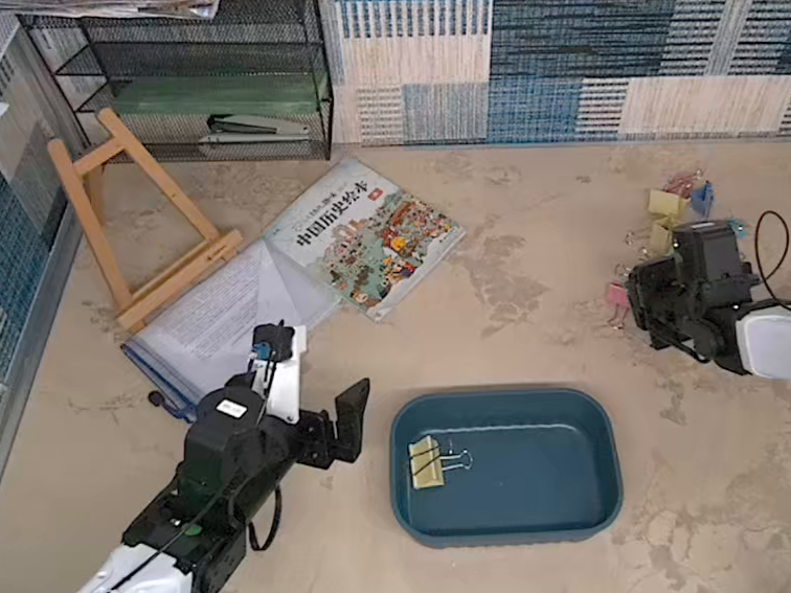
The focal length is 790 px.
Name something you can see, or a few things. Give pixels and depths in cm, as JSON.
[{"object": "wooden tabletop easel", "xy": [213, 247], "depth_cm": 105.3}, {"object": "black mesh shelf rack", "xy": [246, 80], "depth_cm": 111.5}, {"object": "black stapler on shelf", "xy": [223, 127], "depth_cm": 112.5}, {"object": "colourful Chinese history picture book", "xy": [363, 238], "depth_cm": 111.5}]
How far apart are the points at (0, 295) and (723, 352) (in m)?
0.89
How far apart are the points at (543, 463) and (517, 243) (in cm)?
32.1
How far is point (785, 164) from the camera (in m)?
1.22
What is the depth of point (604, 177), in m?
1.19
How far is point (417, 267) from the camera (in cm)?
107.7
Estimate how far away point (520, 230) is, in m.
1.13
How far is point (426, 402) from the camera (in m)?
0.92
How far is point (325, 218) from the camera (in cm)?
113.8
